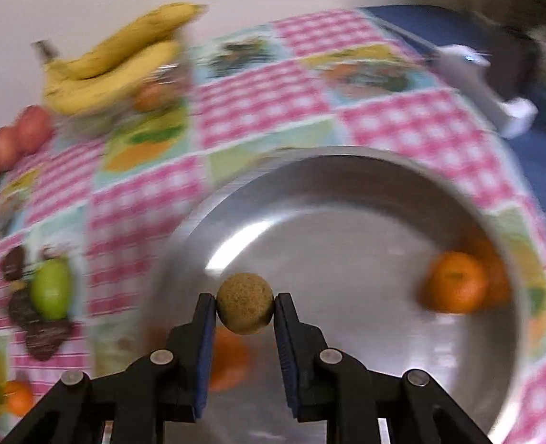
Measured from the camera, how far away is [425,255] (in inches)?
6.86

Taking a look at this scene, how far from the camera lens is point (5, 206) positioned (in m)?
0.30

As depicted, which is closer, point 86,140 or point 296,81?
point 296,81

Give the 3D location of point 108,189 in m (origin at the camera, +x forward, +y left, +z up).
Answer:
(0.252, 0.159, 0.033)

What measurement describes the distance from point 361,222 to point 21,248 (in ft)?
1.10

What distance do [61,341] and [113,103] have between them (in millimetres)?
243

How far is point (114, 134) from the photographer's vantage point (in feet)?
0.99

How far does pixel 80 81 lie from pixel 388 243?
36.8 cm

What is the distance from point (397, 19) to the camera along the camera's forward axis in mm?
329

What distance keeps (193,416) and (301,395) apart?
3.0cm

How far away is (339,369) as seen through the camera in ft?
0.24

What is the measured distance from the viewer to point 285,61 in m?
0.31

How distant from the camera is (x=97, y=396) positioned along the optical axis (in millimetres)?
59

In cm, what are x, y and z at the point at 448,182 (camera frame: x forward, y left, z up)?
(16.2, -11.2, 2.5)

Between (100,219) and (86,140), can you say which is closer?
(100,219)

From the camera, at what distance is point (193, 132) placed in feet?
0.86

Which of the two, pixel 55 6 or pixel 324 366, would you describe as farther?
pixel 55 6

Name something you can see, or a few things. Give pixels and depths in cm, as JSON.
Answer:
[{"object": "steel bowl", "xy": [338, 179], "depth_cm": 19.4}, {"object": "orange", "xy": [18, 398], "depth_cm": 13.9}, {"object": "small round brown fruit", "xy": [245, 314], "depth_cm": 11.3}]
